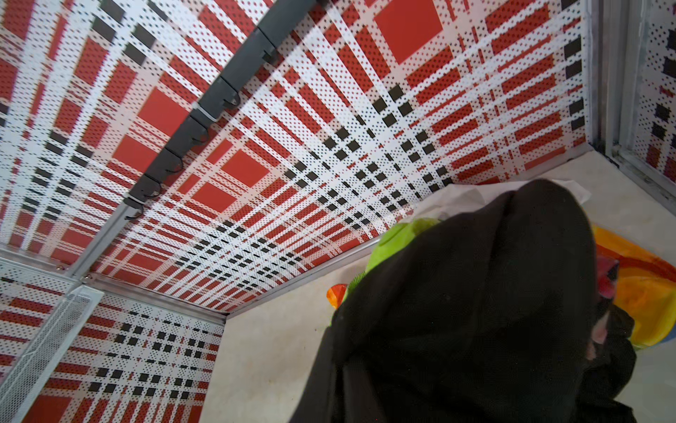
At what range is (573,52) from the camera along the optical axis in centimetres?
33.6

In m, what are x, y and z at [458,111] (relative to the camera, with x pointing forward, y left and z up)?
(0.406, -0.200, 0.153)

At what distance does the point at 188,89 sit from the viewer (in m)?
0.355

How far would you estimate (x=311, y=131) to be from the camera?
425 millimetres

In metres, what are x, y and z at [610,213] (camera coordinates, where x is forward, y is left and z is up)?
(0.346, -0.393, -0.009)

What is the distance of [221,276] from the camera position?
768 millimetres

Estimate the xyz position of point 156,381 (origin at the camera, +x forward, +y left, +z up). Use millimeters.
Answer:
(729, 573, -504)

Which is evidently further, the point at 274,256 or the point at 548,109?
the point at 274,256

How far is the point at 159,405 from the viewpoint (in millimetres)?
711

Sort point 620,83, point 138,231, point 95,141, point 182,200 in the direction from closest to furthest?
point 620,83, point 95,141, point 182,200, point 138,231

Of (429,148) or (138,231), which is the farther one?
(138,231)

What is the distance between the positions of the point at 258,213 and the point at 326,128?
272mm

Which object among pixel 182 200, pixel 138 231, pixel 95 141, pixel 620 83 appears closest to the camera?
pixel 620 83

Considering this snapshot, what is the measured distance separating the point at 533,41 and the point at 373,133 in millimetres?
251

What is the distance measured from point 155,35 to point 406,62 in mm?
340

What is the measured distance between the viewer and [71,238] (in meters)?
0.583

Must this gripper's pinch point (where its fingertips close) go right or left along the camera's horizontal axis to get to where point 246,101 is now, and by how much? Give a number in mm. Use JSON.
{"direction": "left", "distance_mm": 152}

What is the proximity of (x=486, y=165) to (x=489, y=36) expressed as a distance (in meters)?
0.229

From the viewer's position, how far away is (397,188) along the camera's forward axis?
0.540 meters

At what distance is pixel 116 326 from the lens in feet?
2.323

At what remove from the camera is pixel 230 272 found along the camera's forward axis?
2.491 ft

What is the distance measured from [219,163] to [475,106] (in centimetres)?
47.4

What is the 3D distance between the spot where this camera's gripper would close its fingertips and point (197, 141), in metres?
0.347

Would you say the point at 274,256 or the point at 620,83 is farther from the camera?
the point at 274,256

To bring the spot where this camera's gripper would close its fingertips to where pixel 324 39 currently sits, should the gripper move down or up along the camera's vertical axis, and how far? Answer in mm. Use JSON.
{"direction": "up", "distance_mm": 263}

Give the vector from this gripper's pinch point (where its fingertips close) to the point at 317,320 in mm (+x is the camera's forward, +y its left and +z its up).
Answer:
(509, 62, -221)

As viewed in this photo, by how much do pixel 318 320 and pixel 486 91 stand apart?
57.5 cm
